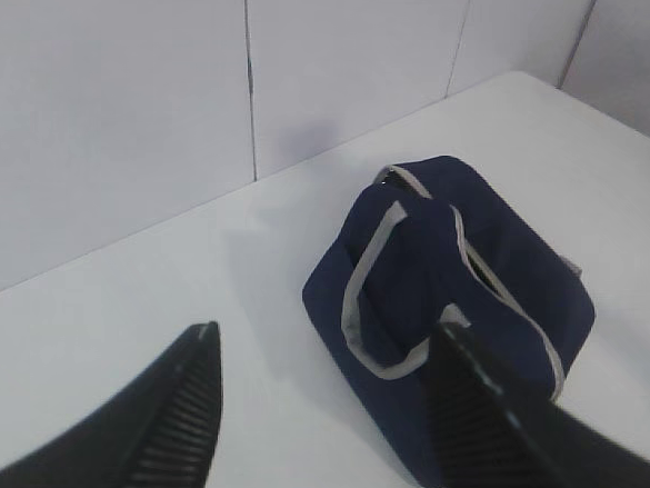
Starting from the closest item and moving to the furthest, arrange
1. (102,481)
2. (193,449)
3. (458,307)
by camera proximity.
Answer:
1. (102,481)
2. (193,449)
3. (458,307)

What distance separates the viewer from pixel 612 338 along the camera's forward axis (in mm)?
674

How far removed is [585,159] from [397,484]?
653 mm

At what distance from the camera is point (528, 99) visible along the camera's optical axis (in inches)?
41.10

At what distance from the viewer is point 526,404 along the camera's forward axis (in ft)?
0.281

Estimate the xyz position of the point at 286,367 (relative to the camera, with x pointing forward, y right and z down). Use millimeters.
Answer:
(596, -42, 133)

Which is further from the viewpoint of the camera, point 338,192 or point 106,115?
point 338,192

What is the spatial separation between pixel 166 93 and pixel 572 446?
0.595 m

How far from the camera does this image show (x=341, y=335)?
54.0 cm

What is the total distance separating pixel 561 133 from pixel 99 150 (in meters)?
0.773

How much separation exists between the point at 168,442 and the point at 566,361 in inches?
15.68

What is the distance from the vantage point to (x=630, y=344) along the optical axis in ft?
2.200

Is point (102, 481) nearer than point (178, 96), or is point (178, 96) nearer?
point (102, 481)

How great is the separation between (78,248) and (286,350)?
28.2cm

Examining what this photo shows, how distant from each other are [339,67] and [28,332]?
512 mm

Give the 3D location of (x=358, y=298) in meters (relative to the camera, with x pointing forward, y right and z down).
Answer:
(0.478, 0.029, 0.047)

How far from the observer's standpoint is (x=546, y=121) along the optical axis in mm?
994

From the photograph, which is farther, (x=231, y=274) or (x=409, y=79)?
(x=409, y=79)

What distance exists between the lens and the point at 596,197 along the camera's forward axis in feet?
2.817

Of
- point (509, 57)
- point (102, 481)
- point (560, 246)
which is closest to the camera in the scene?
point (102, 481)

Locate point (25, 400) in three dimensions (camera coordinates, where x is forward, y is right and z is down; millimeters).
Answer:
(543, -294, 153)

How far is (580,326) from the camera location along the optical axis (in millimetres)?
425

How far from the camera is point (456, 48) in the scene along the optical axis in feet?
3.030
